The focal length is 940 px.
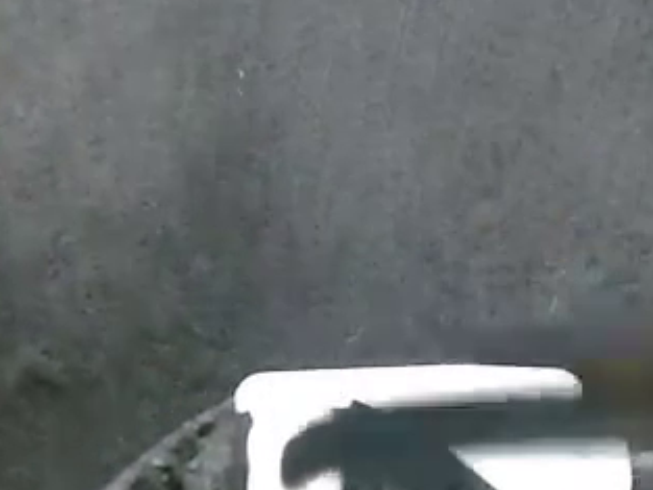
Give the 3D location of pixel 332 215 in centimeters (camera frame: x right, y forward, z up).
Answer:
(0.1, 15.1, 0.5)

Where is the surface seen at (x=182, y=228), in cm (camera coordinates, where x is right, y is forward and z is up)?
(-2.3, 15.0, 0.3)

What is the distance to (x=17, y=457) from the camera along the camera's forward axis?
14.4 centimetres

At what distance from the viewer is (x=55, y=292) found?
5.82 inches

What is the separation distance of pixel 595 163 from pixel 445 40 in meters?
0.031

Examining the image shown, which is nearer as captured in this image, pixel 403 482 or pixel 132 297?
pixel 403 482

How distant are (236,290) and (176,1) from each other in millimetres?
48

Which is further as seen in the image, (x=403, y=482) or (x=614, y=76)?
(x=614, y=76)

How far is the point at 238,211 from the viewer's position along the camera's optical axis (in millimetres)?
151

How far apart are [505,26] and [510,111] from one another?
0.014 meters

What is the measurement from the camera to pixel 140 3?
0.511ft

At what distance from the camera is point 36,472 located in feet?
0.470

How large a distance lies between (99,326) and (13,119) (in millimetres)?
35

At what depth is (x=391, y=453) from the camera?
12.0 centimetres

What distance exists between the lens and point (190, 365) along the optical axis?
0.146m

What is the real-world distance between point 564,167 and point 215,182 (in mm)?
56

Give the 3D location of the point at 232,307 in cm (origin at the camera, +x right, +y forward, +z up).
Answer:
(-1.5, 14.8, -1.0)

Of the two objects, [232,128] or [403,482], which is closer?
[403,482]

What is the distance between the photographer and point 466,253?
150mm

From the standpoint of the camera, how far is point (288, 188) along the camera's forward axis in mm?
151
